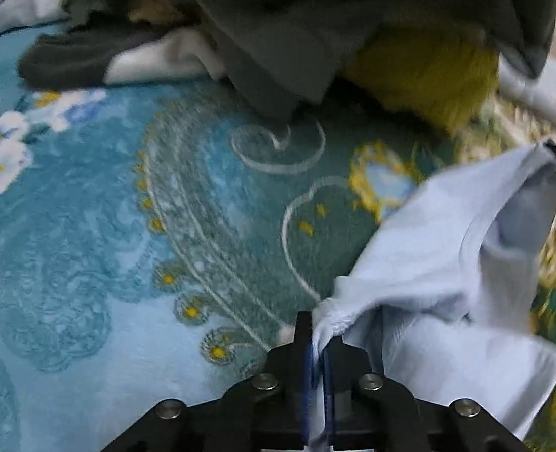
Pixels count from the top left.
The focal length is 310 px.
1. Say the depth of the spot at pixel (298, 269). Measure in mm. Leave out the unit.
201
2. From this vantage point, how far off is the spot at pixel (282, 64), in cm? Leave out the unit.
19.6
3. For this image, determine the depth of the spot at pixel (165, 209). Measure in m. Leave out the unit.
0.204
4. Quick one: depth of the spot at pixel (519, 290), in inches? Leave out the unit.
7.7
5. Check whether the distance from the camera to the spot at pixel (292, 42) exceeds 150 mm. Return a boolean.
true
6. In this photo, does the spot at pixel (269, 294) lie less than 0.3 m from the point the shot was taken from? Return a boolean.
true
